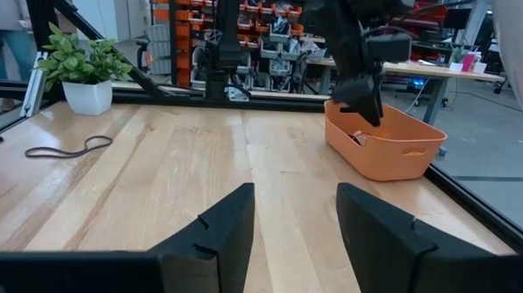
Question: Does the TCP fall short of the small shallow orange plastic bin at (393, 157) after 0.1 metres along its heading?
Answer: Yes.

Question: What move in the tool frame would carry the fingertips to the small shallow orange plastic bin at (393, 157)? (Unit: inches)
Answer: Right: 7.0 inches; down: 4.4 inches; forward: 11.7 inches.

